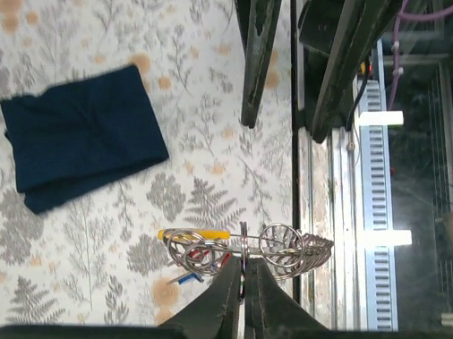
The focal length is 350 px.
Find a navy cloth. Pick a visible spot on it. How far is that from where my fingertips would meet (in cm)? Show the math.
Where the fingertips would meet: pixel (241, 262), depth ≈ 14.9 cm
Navy cloth: pixel (85, 134), depth ≈ 50.7 cm
Ahead = object depth - fingertip depth = 50.7 - 14.9 = 35.8 cm
Right of the fingertips ≈ -23.7 cm
Down from the fingertips ≈ -14.3 cm
Total distance = sqrt(ahead^2 + right^2 + down^2) = sqrt(35.8^2 + (-23.7)^2 + (-14.3)^2) = 45.3 cm
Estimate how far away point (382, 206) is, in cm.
49.0
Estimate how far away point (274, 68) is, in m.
0.53
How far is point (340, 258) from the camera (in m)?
0.48
